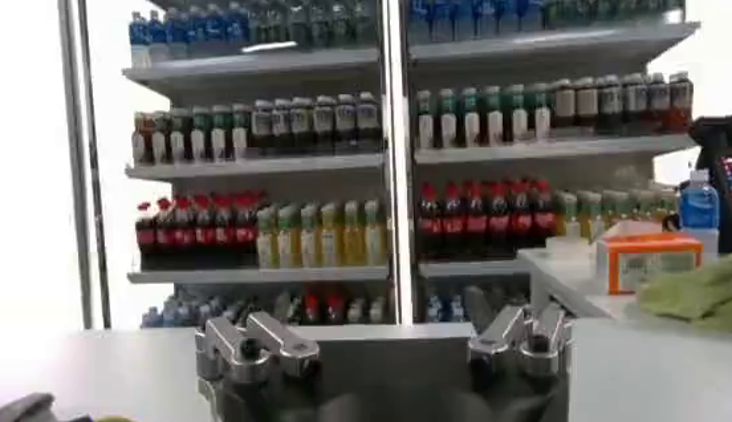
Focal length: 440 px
closest to cam between pixel [463, 226] and pixel [131, 300]?
Answer:
Pixel [463, 226]
How far is pixel [462, 24] from where the picture was taken? No need to be exact.
Answer:
1.4m
How far into the scene is pixel [49, 316], counting from the camera? No need to be exact.
Answer:
2.3m
What distance separates pixel [558, 153] from the camera? No need to be exact.
Answer:
1.4m
Depth of pixel [345, 274] from the viewer? No need to be exact.
Answer:
1.4m
Depth of pixel [216, 117] from the viewer? No need to be exact.
Answer:
1.5m
